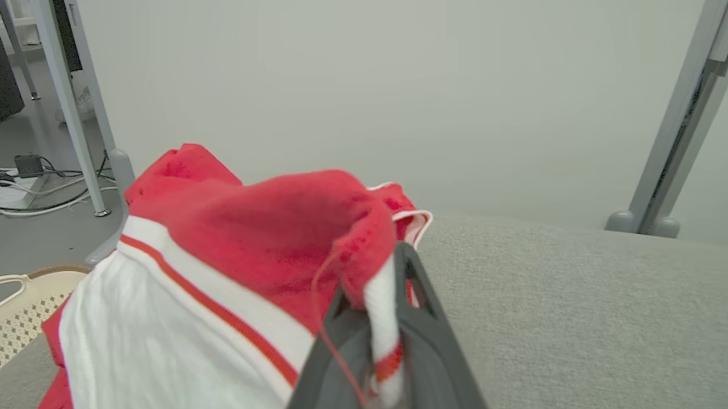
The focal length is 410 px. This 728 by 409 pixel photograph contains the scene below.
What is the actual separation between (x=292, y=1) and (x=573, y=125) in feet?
1.568

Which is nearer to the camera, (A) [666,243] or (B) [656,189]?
(A) [666,243]

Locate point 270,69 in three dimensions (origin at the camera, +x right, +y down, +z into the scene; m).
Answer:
(-0.156, -0.227, 0.719)

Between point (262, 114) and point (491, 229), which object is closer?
point (491, 229)

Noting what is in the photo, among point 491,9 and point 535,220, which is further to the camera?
point 535,220

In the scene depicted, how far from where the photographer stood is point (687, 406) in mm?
199

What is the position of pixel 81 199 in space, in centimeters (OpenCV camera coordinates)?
(-82.2, -1.3, 124.9)

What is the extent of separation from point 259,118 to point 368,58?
231mm

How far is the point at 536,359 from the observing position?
231mm

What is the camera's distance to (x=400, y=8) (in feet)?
2.050

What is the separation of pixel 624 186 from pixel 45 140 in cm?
194.9

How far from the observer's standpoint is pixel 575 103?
622 millimetres

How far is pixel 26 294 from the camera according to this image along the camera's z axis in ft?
2.202

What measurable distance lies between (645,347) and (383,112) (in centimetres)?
54.5

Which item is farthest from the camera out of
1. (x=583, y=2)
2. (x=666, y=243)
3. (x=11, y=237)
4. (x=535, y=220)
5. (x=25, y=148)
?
(x=25, y=148)

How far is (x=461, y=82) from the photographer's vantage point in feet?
2.138

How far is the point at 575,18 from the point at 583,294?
456mm

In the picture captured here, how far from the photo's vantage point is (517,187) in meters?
0.706

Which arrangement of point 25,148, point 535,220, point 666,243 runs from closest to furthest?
point 666,243 < point 535,220 < point 25,148

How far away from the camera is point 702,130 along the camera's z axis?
58.9cm

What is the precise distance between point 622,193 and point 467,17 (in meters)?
0.385

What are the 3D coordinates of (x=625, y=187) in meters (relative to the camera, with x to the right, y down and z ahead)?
(0.436, -0.029, 0.660)

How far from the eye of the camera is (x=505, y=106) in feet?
2.133
